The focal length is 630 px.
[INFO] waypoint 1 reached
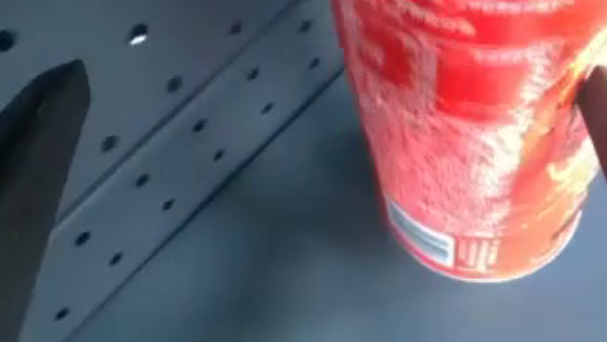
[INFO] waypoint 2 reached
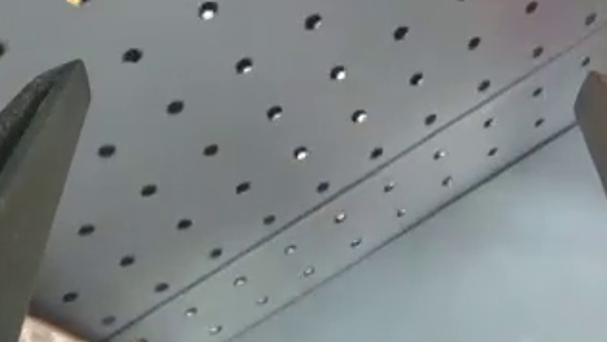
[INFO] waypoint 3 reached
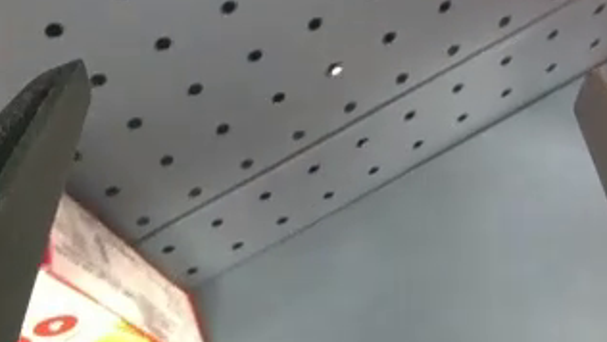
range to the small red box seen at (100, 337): 21.8 cm
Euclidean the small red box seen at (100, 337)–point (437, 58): 17.0 cm
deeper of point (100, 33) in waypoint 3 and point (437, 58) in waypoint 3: Point (437, 58) in waypoint 3
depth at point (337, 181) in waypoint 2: 25.0 cm
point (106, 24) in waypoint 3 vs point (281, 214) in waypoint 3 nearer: Point (106, 24) in waypoint 3
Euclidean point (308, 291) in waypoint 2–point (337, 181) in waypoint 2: 7.1 cm
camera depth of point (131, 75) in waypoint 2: 17.3 cm
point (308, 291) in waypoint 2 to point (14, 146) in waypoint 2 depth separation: 19.7 cm
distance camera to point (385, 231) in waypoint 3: 30.4 cm
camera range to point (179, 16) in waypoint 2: 16.6 cm
